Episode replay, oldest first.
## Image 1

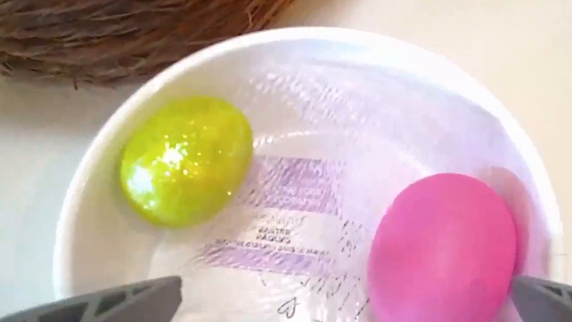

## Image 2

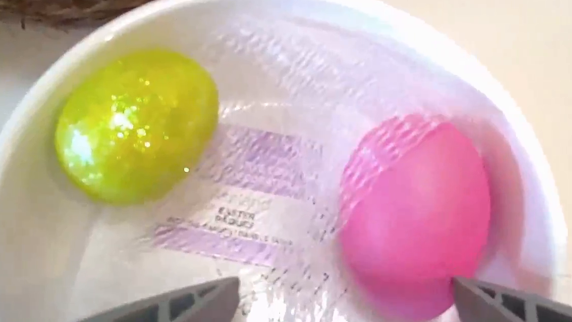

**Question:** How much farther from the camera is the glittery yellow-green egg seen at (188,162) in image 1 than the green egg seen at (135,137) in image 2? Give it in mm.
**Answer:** 26

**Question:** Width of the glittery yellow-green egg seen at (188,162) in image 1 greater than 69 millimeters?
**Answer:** no

